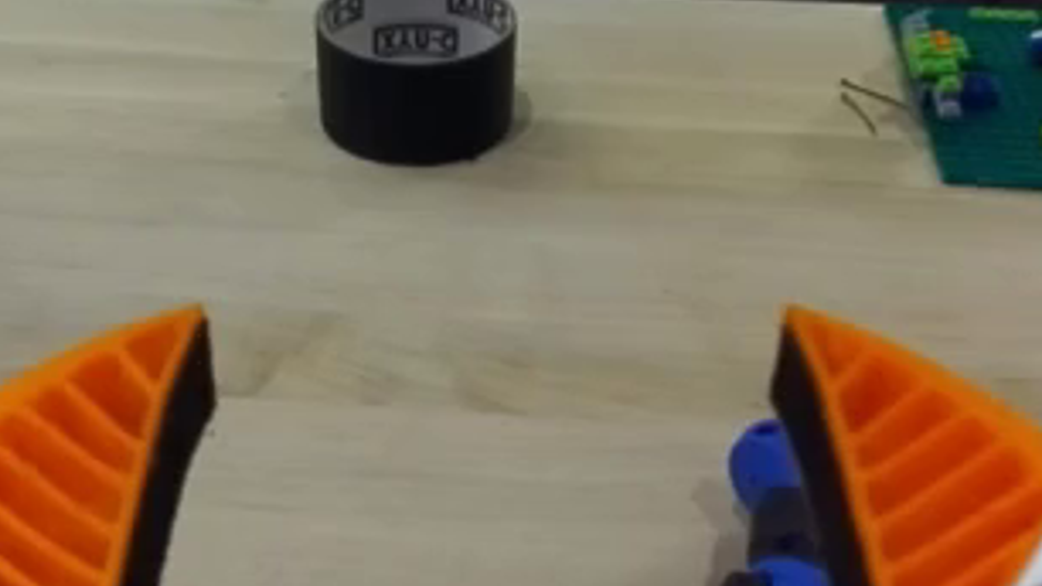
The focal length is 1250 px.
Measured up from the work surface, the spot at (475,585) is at 0.0cm.
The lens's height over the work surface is 29.0cm.
